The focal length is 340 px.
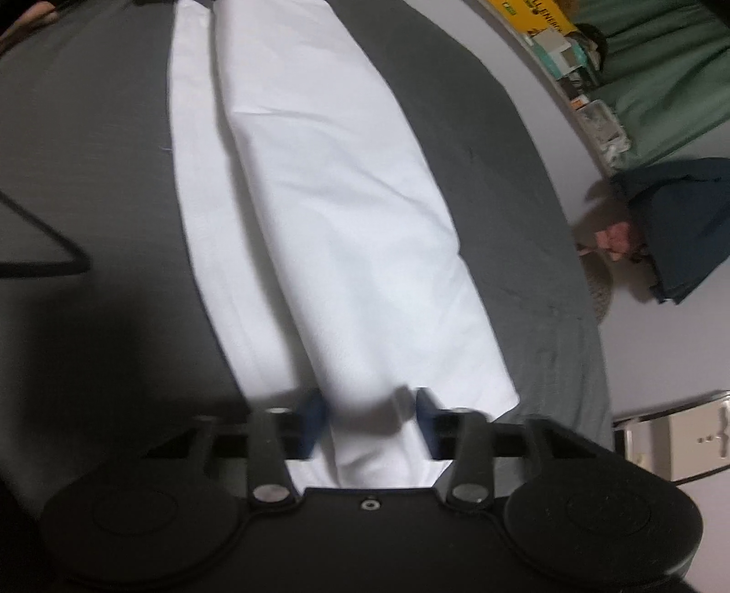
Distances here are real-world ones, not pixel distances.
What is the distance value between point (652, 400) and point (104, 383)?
199.1 cm

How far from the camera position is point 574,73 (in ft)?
3.344

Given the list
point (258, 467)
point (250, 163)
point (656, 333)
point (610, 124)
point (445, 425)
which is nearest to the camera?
point (258, 467)

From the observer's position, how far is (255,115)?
13.9cm

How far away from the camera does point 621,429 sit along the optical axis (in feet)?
3.290

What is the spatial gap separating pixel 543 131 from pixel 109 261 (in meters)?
1.386

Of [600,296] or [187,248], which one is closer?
[187,248]

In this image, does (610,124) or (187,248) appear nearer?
(187,248)

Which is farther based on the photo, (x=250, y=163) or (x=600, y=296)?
(x=600, y=296)

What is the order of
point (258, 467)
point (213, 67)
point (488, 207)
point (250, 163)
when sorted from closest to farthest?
1. point (258, 467)
2. point (250, 163)
3. point (213, 67)
4. point (488, 207)

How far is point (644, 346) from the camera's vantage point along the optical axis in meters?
1.357

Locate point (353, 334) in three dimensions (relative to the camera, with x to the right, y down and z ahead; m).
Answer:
(-0.008, 0.006, 0.141)

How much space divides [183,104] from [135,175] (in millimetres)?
62

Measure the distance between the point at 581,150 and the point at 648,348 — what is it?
105.8cm

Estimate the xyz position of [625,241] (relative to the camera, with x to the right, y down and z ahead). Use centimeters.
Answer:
(117.2, -36.0, 122.6)

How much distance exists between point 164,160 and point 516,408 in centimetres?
33.8

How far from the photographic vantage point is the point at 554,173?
1275mm

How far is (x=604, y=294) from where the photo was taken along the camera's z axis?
1.539 meters

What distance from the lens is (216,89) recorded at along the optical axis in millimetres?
167

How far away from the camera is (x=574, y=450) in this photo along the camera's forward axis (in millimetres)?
73

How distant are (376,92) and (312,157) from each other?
10.1 cm

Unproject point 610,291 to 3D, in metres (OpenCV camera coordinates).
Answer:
(1.299, -0.152, 1.520)

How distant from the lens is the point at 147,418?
11.6 centimetres
